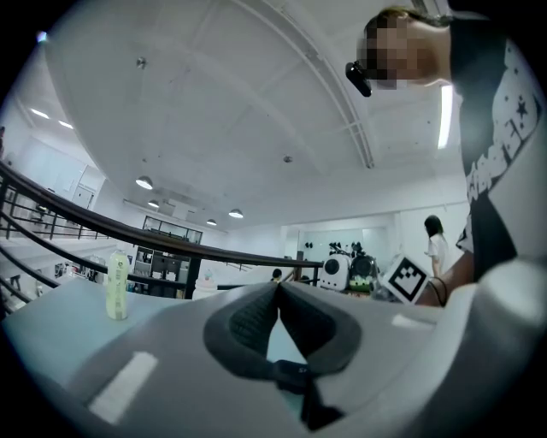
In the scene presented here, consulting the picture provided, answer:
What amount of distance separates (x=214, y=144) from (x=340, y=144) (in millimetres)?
3186

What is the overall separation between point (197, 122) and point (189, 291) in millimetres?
3459

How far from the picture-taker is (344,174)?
10.972ft

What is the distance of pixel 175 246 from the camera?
0.540 metres

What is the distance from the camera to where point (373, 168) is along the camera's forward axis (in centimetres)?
281.6

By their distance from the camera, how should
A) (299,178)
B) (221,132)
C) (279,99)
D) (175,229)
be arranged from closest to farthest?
(279,99) → (221,132) → (299,178) → (175,229)

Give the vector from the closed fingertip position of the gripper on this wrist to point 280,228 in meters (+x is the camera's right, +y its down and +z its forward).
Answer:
(0.153, 0.313, 4.735)

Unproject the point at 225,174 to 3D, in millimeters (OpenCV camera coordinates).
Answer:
(-1789, -1577, 4184)

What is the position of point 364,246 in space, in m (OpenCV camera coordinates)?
(3.154, 0.992, 4.049)

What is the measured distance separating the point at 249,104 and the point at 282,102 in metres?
0.644

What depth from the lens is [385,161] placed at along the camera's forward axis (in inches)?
96.30

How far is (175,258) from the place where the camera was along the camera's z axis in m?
5.916

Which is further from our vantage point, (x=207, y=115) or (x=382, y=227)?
(x=382, y=227)

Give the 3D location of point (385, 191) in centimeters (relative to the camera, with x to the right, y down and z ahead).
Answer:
(262.3, -67.9, 254.1)

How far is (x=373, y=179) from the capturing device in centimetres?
278.6

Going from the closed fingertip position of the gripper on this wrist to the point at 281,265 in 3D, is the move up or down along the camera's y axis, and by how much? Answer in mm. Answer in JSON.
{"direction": "down", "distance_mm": 359}

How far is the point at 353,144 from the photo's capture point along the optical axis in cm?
244.2

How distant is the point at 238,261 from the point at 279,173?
3593mm

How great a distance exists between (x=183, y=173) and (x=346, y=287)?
5743mm

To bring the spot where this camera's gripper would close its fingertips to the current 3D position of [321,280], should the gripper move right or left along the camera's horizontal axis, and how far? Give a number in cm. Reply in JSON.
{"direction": "right", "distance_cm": 50.7}

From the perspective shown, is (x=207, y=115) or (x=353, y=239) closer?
(x=207, y=115)

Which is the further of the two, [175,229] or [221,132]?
[175,229]

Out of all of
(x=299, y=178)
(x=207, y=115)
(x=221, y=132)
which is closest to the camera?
(x=207, y=115)

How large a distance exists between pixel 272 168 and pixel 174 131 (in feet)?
9.595

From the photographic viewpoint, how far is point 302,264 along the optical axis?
1.281m

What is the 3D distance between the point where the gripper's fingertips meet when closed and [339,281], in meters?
1.401

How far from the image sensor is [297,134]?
8.287 ft
